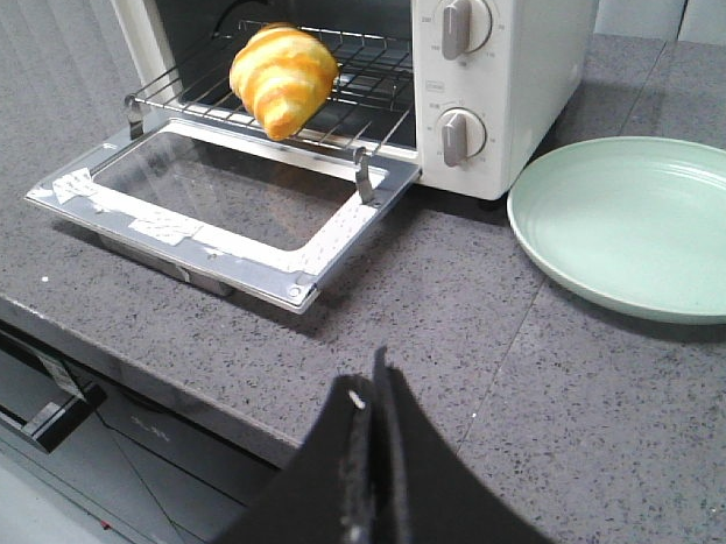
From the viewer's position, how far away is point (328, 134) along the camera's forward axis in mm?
480

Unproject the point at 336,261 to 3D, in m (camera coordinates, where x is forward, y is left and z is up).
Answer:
(0.365, 0.017, 0.007)

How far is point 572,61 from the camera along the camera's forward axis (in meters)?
0.47

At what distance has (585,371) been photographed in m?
0.33

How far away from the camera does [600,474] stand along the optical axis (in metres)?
0.29

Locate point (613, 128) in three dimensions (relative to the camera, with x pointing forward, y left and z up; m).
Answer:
(0.529, -0.230, 0.132)

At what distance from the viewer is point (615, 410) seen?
31.4 cm

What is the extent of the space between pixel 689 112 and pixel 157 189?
0.49 metres

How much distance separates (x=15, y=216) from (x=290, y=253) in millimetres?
289

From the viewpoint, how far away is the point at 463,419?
0.32 metres

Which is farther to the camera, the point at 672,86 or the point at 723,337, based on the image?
the point at 672,86

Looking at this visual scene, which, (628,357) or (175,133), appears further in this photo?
(175,133)

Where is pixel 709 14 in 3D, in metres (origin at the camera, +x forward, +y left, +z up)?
(0.627, -0.378, 0.281)

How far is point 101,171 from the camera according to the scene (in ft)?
1.60

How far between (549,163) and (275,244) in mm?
223

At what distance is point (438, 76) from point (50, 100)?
52.6 cm

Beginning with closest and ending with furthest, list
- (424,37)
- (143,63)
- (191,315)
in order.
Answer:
(424,37) < (191,315) < (143,63)

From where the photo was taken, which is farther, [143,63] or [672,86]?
[672,86]

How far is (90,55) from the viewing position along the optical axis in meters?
0.78

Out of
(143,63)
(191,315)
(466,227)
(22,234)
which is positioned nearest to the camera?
(191,315)

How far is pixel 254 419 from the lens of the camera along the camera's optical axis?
330 mm

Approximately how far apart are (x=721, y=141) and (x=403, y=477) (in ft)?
1.76

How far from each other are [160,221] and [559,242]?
0.29 m
